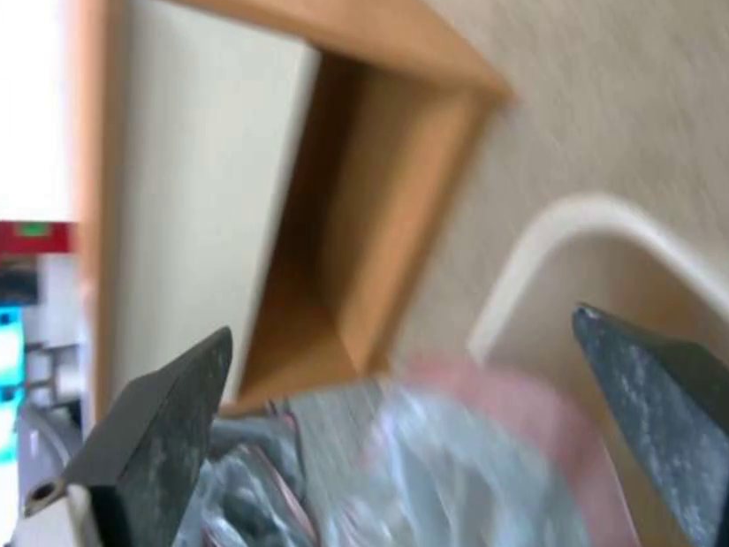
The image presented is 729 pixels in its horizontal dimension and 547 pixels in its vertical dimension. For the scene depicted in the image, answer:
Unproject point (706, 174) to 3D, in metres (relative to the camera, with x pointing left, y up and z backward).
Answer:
(-0.305, 0.066, -0.379)

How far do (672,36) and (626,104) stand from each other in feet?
0.18

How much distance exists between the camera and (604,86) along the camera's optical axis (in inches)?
17.66

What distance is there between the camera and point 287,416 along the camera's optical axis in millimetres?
1034

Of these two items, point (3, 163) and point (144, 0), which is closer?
point (144, 0)

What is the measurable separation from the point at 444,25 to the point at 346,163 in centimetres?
21.3

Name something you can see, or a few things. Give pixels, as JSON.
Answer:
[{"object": "bag", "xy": [476, 490]}]

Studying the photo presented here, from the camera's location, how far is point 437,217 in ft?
1.97

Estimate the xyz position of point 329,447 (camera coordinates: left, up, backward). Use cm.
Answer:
(7.4, -27.5, -90.4)

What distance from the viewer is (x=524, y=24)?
0.53 m

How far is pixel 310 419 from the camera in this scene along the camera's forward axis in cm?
96.5

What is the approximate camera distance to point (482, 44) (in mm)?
577

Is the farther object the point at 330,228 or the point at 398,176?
the point at 330,228

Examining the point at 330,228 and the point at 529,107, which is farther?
the point at 330,228

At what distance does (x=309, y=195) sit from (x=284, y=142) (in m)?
0.38

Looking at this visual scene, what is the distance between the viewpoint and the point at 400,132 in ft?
1.98

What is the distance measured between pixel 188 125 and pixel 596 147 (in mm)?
404

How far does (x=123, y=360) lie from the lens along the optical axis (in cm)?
45.1
